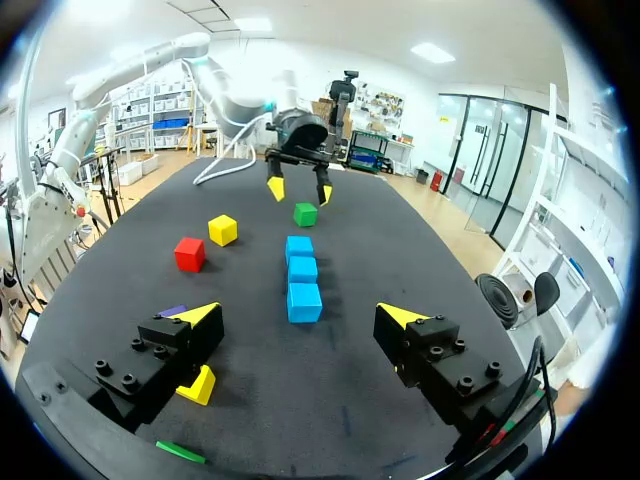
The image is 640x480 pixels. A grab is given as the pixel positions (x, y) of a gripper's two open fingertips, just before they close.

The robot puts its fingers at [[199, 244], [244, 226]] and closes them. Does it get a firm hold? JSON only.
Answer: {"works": true}

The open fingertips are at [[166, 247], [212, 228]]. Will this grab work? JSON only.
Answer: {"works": false, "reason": "slips"}

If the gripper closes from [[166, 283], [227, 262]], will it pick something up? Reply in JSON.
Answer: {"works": false, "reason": "slips"}

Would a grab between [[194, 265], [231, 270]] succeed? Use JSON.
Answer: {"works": false, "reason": "finger_hits_object"}

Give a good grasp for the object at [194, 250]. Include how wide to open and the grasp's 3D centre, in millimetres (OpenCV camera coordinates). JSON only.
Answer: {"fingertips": [[163, 269], [220, 251]], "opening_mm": 82, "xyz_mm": [-146, 35, 240]}

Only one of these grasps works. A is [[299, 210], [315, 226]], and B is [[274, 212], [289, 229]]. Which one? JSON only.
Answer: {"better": "A", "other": "misses"}

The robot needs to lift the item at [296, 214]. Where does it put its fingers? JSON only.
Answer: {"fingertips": [[290, 219], [317, 217]]}

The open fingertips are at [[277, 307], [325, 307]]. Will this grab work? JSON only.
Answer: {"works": true}

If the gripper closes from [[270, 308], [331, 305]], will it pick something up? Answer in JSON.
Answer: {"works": true}

